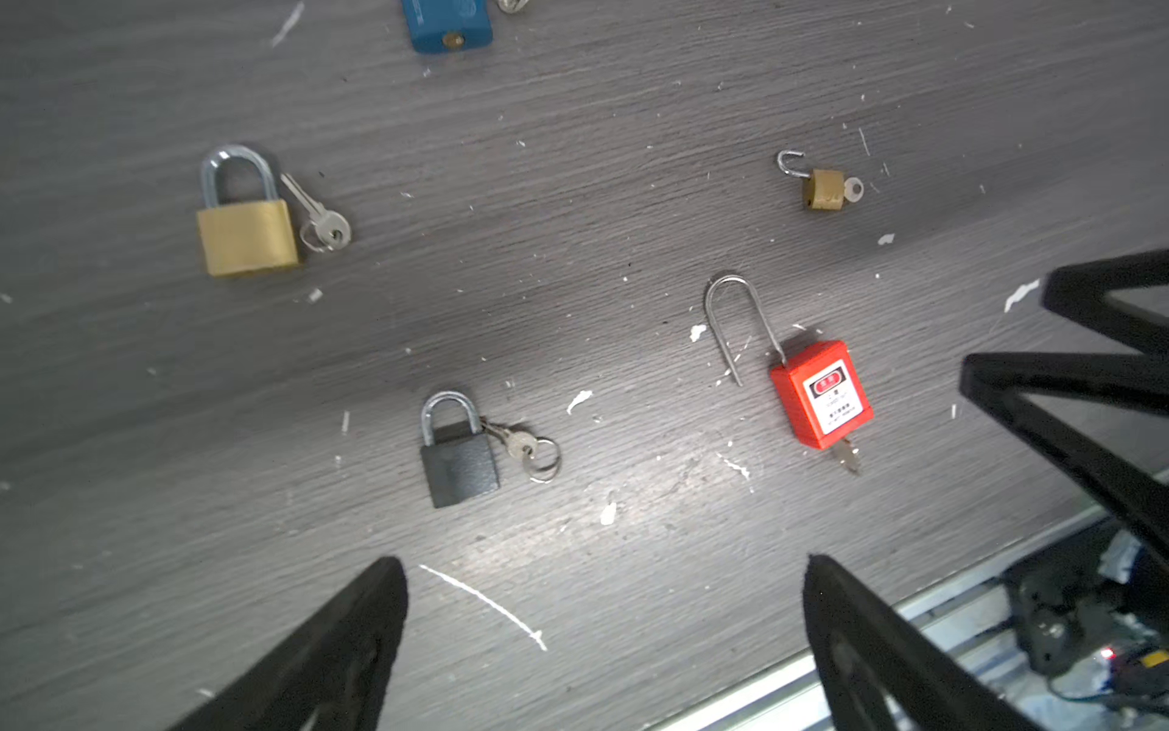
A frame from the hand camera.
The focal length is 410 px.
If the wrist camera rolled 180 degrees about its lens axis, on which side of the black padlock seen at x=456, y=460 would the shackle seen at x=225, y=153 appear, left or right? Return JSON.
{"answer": "right"}
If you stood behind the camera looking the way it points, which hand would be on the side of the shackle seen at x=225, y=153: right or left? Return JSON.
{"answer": "left"}
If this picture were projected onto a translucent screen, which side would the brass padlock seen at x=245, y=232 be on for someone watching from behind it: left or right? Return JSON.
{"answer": "right"}
